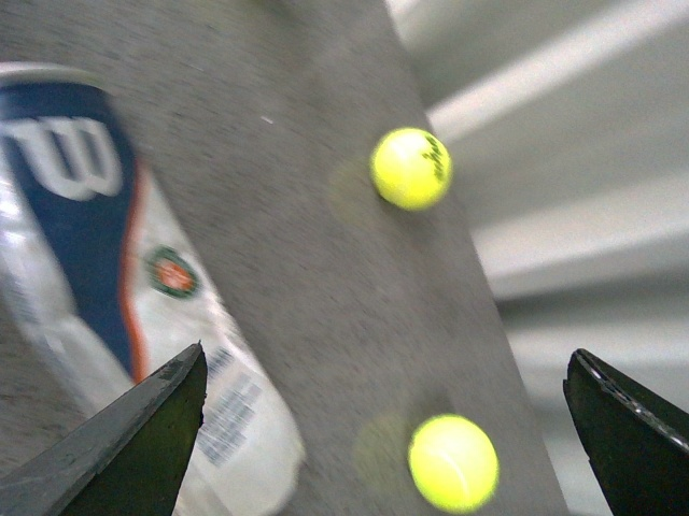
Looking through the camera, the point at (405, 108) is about 455 millimetres away.
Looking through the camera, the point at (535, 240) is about 459 millimetres away.
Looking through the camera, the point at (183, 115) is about 281 millimetres away.
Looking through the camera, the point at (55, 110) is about 167 millimetres away.
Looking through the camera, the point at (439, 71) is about 509 millimetres away.
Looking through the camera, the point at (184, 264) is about 215 millimetres away.
